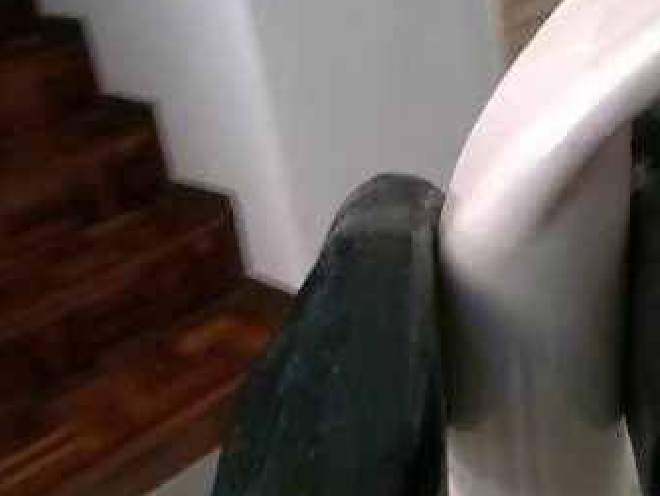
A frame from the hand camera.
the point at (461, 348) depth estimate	7.8 cm
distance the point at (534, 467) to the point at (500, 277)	2.6 cm
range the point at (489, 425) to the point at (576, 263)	2.3 cm
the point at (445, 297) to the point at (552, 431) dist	1.9 cm
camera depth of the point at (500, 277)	7.1 cm
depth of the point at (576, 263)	6.8 cm
